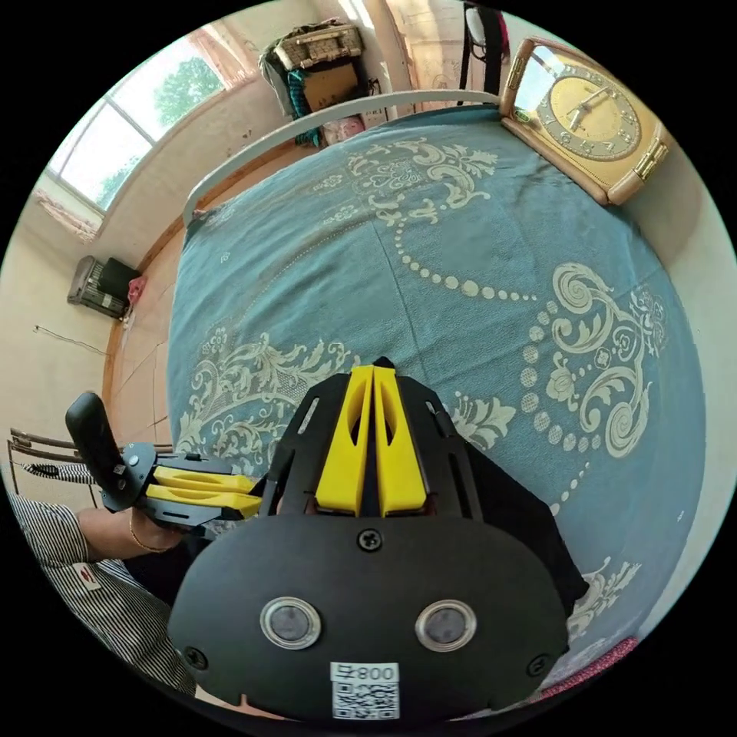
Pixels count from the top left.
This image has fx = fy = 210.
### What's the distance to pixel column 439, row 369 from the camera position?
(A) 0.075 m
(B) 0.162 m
B

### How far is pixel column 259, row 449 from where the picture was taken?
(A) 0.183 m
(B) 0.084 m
A

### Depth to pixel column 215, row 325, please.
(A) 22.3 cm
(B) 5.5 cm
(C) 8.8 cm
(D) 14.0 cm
A

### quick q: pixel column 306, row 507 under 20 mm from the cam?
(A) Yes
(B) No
B

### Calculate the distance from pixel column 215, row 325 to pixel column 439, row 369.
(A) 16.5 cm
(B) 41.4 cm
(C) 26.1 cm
C

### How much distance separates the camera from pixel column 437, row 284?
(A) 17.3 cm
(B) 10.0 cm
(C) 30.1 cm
A

